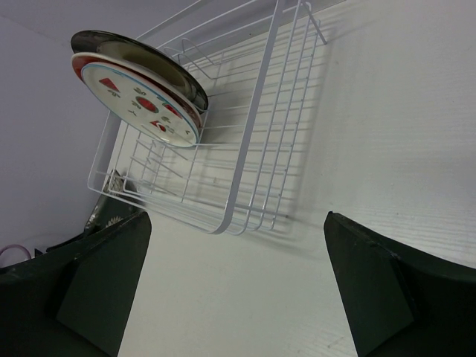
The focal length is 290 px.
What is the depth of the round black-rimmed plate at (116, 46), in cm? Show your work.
Actual span ~ 18.9 cm
Opposite edges: (76, 32), (204, 92)
Span in the image = sqrt((204 - 76)**2 + (92 - 32)**2) = 141 px
Depth = focal length * actual span / span in the image = 290 * 18.9 / 141 = 38.9 cm
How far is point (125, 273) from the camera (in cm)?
11.7
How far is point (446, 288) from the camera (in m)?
0.061
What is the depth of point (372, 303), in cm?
9.5
